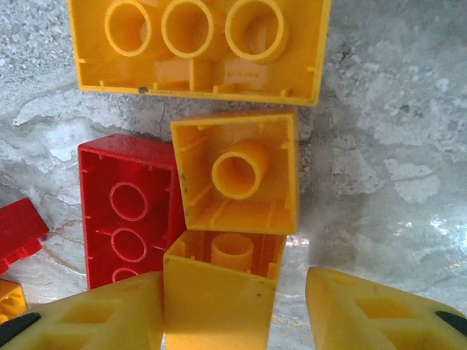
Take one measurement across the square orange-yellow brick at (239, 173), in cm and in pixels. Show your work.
Real span ~ 3.2 cm
Edges: (179, 177), (297, 171)
Span in the image = sqrt((297 - 179)**2 + (177 - 171)**2) = 118 px
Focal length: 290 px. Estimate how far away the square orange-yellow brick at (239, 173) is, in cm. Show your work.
Depth = focal length * real span / span in the image = 290 * 3.2 / 118 = 7.9 cm
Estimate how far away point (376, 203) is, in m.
0.089
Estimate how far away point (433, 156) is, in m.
0.081
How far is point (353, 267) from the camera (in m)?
0.098
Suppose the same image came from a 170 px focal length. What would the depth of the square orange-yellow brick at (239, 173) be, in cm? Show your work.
Depth = focal length * real span / span in the image = 170 * 3.2 / 118 = 4.6 cm
